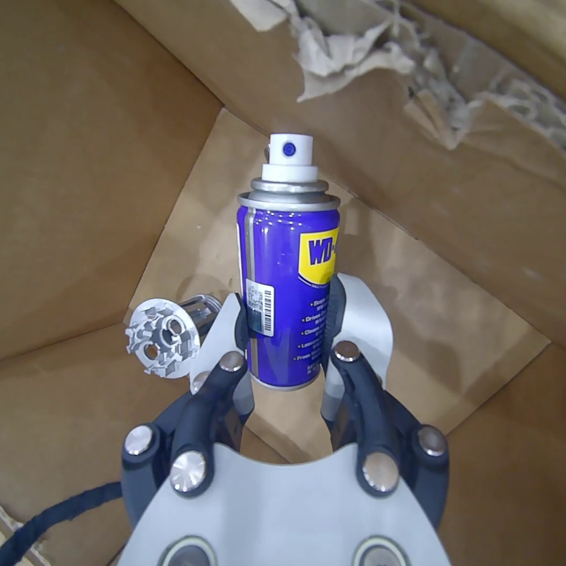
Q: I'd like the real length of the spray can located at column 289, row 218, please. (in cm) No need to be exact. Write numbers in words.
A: eleven centimetres
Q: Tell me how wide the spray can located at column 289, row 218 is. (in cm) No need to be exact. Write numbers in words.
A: four centimetres
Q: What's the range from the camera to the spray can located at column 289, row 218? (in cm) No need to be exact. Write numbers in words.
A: nine centimetres
